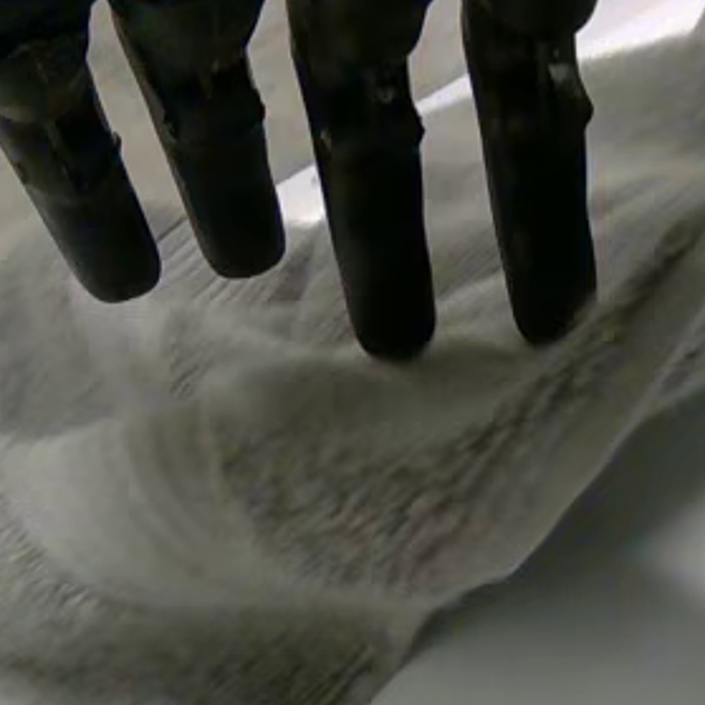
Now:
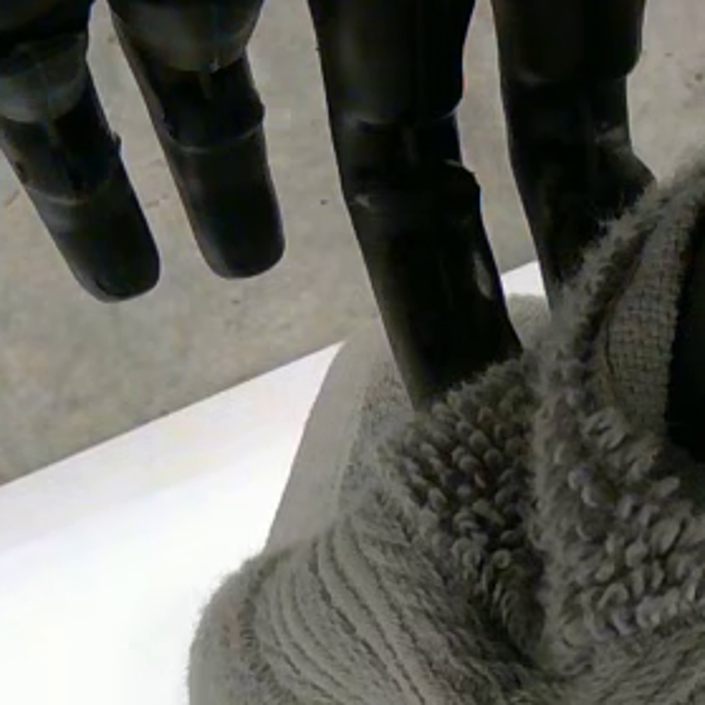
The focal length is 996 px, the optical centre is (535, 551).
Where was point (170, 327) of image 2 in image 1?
out of view
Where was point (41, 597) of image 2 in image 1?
out of view
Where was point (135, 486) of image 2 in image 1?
out of view
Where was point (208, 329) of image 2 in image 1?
out of view
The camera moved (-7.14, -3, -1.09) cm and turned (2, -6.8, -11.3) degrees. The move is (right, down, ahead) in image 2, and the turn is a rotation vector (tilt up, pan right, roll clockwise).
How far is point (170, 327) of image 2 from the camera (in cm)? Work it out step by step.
In image 1: out of view, so can't triangulate
Estimated depth ≈ 63.2 cm
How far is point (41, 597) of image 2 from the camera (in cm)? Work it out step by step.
In image 1: out of view, so can't triangulate
Estimated depth ≈ 45.3 cm
